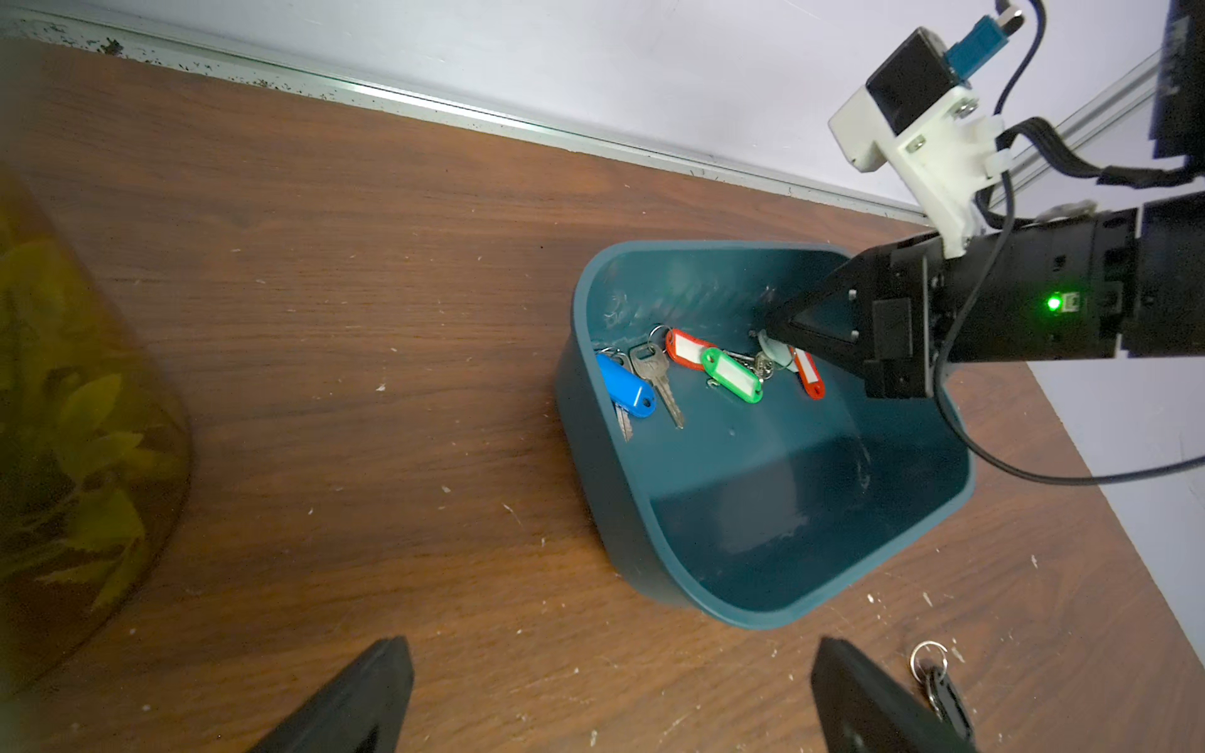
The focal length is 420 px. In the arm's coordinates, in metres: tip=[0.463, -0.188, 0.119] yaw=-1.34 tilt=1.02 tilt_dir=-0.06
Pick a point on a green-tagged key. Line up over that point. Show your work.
Green-tagged key: pixel (722, 367)
Spot straight below the gripper: (504, 647)
Gap right in the image ≈ 0.124 m
Gap up in the image ≈ 0.150 m
Image right, in the arm's axes = (cos(yaw), sin(yaw)) = (cos(-1.34), sin(-1.34)) = (0.229, -0.973)
Image up, in the arm's axes = (-sin(yaw), cos(yaw)) = (0.973, 0.229)
Move = gap right × image right + gap up × image up = 0.124 × (0.229, -0.973) + 0.150 × (0.973, 0.229) = (0.174, -0.086) m
Goal = tip + move = (0.463, -0.188) + (0.174, -0.086) = (0.637, -0.274) m
Distance to move = √(0.174² + (-0.086)²) = 0.194 m
Already lined up (within 0.02 m)? 0.194 ≥ 0.02, so no
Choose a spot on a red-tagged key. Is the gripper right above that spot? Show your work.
Red-tagged key: pixel (684, 349)
Spot straight below the gripper: (504, 647)
Gap right in the image ≈ 0.097 m
Gap up in the image ≈ 0.158 m
Image right, in the arm's axes = (cos(yaw), sin(yaw)) = (cos(-1.34), sin(-1.34)) = (0.229, -0.973)
Image up, in the arm's axes = (-sin(yaw), cos(yaw)) = (0.973, 0.229)
Move = gap right × image right + gap up × image up = 0.097 × (0.229, -0.973) + 0.158 × (0.973, 0.229) = (0.176, -0.058) m
Goal = tip + move = (0.463, -0.188) + (0.176, -0.058) = (0.639, -0.246) m
Distance to move = √(0.176² + (-0.058)²) = 0.185 m
Lined up (within 0.02 m)? 0.185 ≥ 0.02, so no
